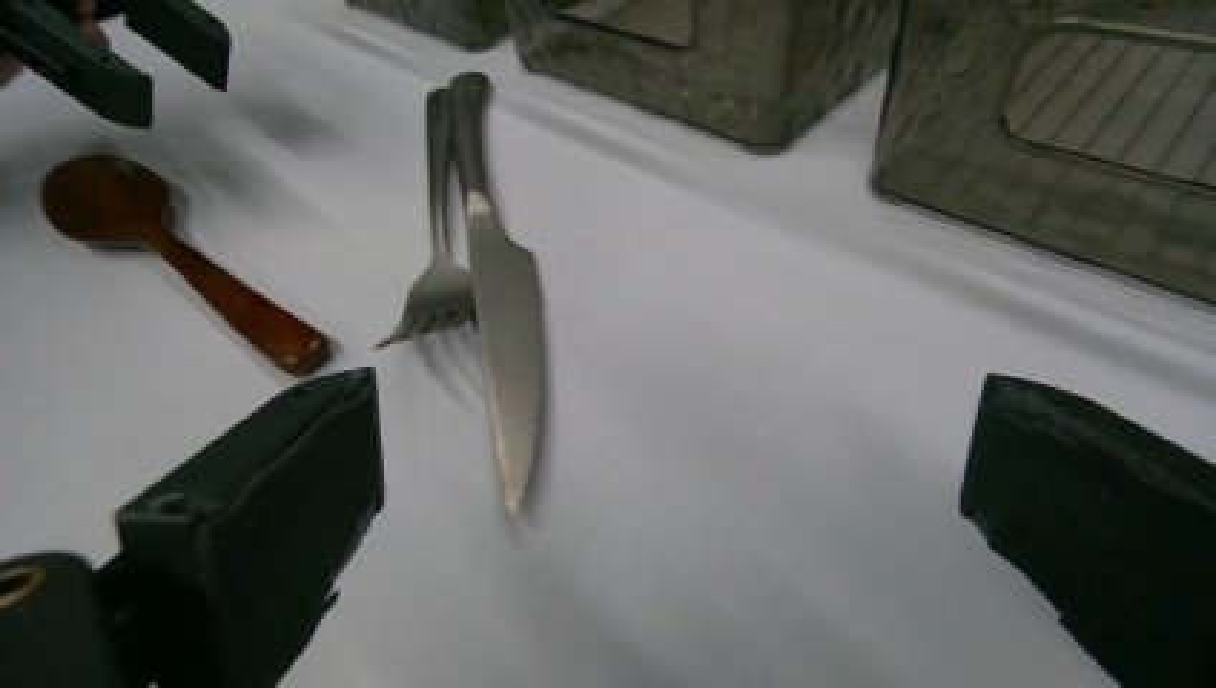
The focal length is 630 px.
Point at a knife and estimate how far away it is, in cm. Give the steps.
Pixel: (500, 259)
Edges: (473, 297), (536, 289)
Apparent size = sqrt((536 - 473)^2 + (297 - 289)^2) = 64 px
Real size: about 1.9 cm
Distance from the camera = focal length * real size / apparent size = 630 * 1.9 / 64 = 18.7 cm
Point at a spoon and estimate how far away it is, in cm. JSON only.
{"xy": [107, 207], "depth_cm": 24.1}
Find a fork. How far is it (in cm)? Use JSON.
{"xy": [440, 293], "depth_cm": 19.9}
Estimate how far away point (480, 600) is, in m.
0.135
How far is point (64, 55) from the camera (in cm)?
20.5
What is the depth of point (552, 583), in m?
0.135
